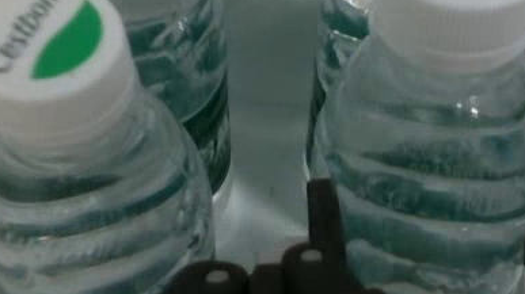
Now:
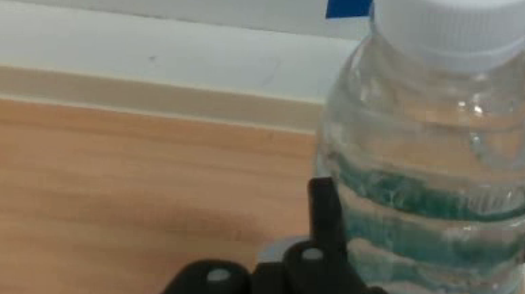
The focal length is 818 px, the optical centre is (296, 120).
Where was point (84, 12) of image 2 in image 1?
out of view
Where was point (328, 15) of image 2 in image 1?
out of view
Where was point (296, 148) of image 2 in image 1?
out of view
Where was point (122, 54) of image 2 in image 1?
out of view
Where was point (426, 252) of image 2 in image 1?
moved
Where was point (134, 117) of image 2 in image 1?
out of view
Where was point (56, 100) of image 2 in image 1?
out of view
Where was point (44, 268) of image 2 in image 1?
out of view
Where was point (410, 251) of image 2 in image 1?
moved
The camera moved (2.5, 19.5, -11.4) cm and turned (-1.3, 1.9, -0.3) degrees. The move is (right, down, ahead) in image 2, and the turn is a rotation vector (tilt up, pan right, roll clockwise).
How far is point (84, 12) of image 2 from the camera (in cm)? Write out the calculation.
Same point in image 1: out of view, so can't triangulate
Estimated depth ≈ 39.4 cm
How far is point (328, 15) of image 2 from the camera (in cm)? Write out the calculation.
Same point in image 1: out of view, so can't triangulate
Estimated depth ≈ 38.4 cm
